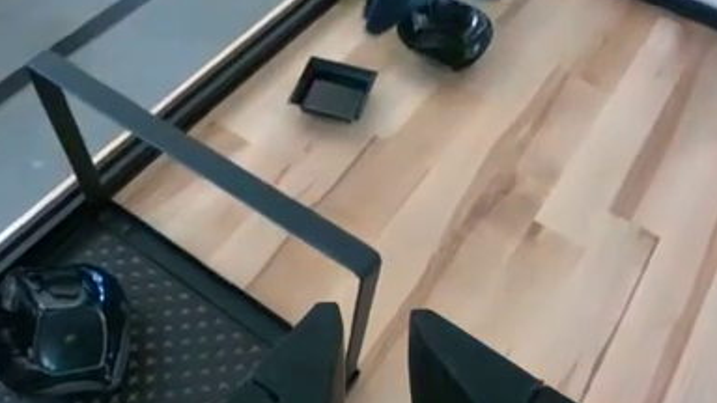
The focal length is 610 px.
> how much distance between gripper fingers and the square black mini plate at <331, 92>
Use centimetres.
around 43.8 cm
